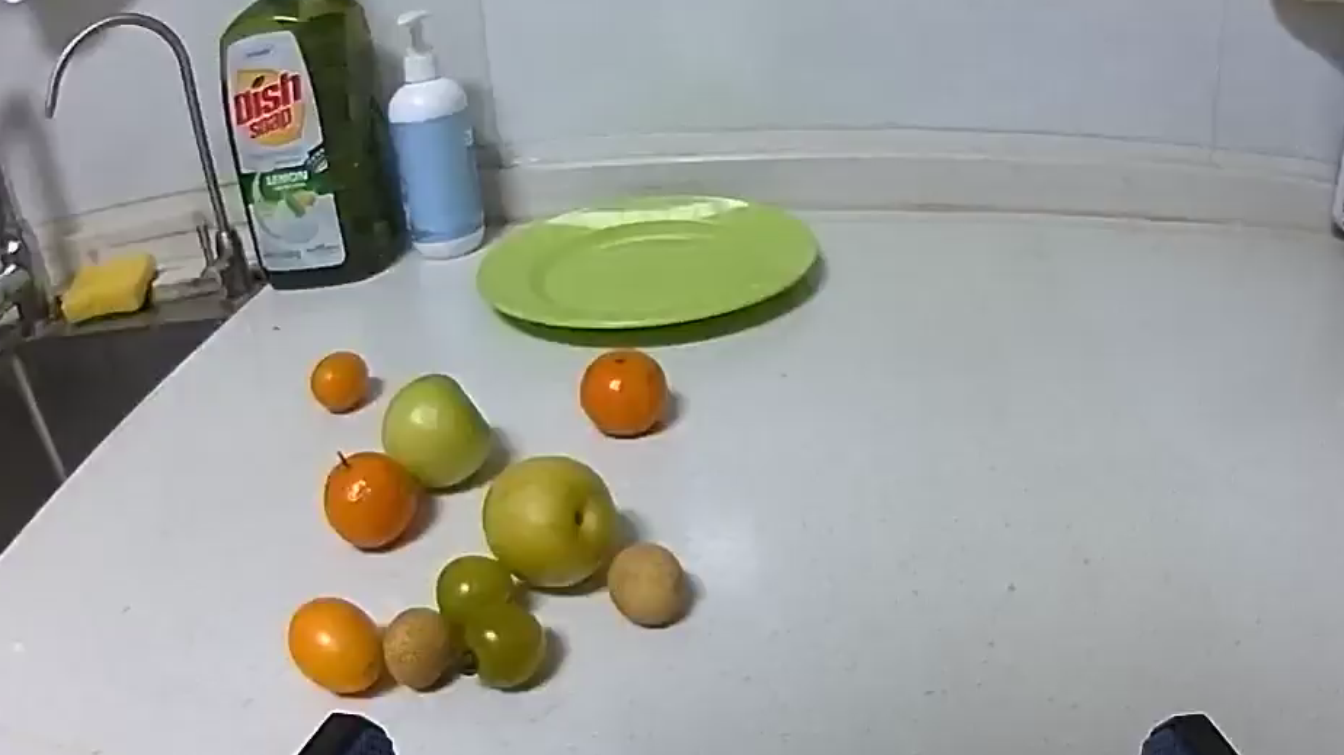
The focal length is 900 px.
Input: Give your best guess for how wide the yellow-green pear is. Tell me briefly.
Output: In reality, the yellow-green pear is 48 mm wide.
Input: Which of the empty green plate and the green apple is at the greater distance from the camera? Use a full sentence.
Output: Of the empty green plate and the green apple, the more distant from the viewpoint is the empty green plate.
